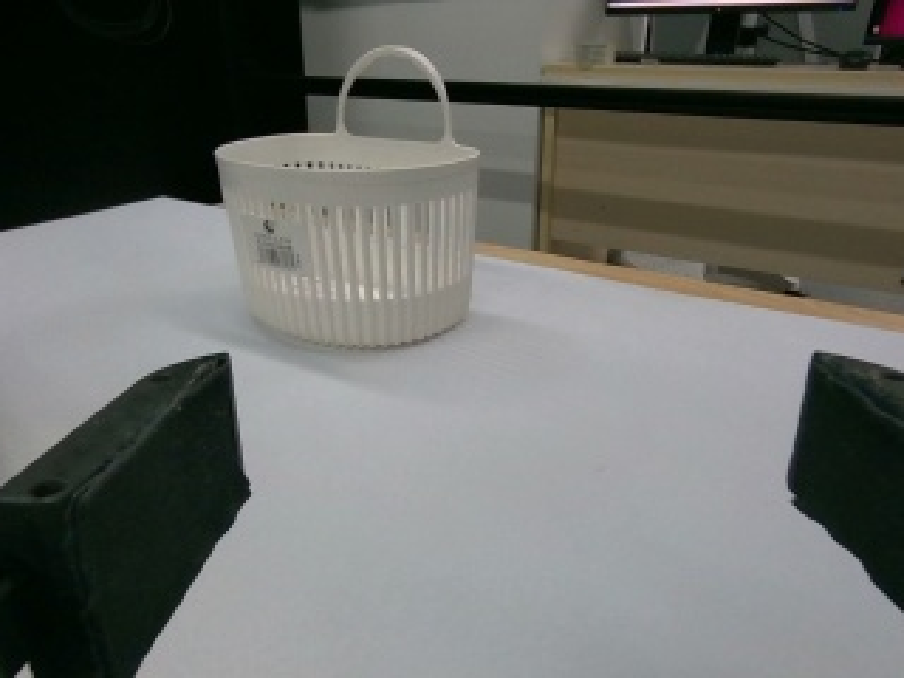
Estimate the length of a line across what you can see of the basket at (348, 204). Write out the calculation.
Actual size ≈ 14.0 cm
Edges: (233, 228), (476, 177)
Size in pixels = √((476 - 233)² + (228 - 177)²) = 248 px
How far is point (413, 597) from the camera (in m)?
0.192
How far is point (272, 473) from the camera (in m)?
0.249
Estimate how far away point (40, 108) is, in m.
1.007
